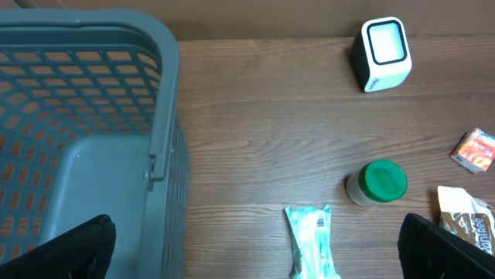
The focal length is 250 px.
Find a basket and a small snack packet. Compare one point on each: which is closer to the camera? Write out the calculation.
Basket: at (95, 160), depth ≈ 47.7 cm
Small snack packet: at (308, 218), depth ≈ 42.6 cm
Compare the depths: 42.6 < 47.7
Answer: small snack packet
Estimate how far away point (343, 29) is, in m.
0.57
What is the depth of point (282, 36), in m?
0.59
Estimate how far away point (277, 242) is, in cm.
43.5
